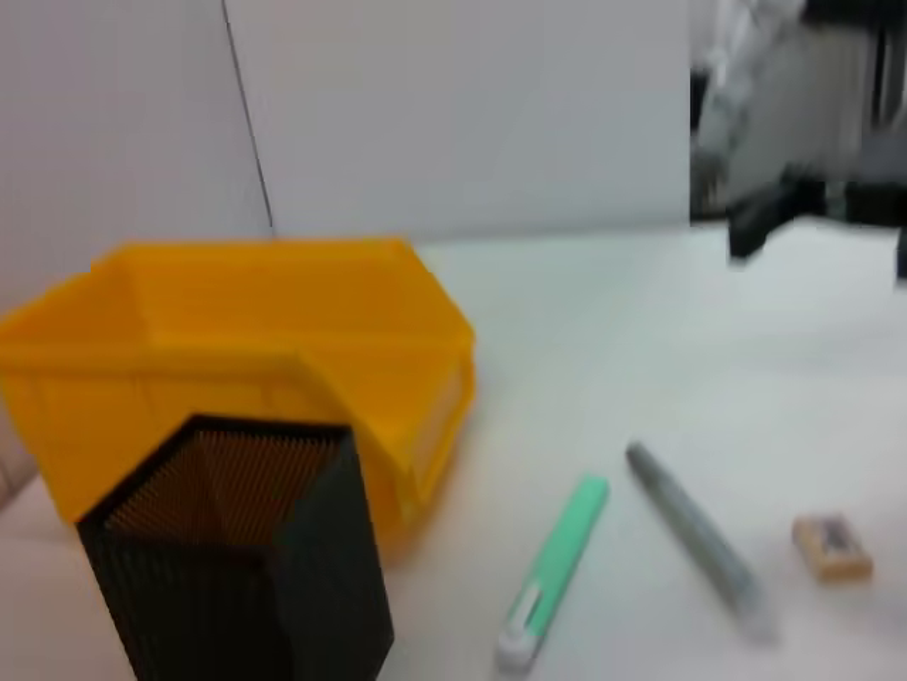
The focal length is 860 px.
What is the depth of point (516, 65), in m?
0.75
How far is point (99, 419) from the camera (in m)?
0.42
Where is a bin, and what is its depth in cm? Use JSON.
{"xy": [224, 578], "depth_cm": 27.8}
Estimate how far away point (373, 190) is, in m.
0.81
